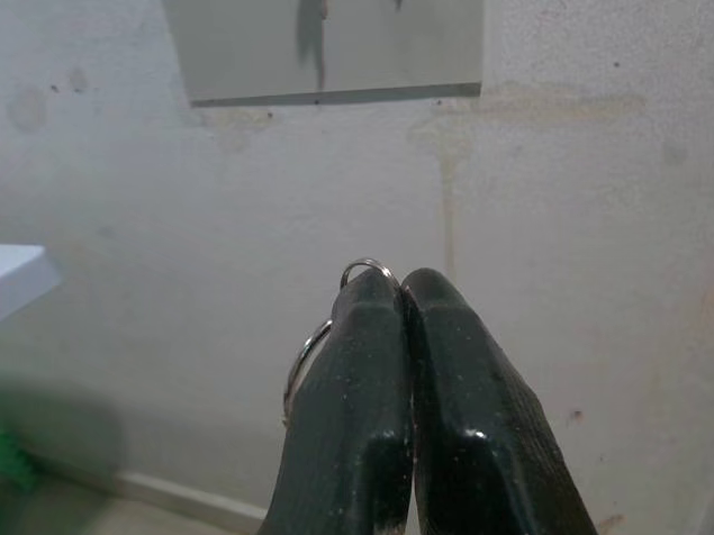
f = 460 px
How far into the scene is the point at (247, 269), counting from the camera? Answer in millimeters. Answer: Approximately 555 millimetres.
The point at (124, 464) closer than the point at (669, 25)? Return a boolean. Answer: false
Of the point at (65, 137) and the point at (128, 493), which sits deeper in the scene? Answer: The point at (128, 493) is more distant.
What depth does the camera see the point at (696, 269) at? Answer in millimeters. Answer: I'd say 388 millimetres.
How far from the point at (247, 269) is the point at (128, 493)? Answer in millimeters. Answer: Best guess: 696 millimetres.
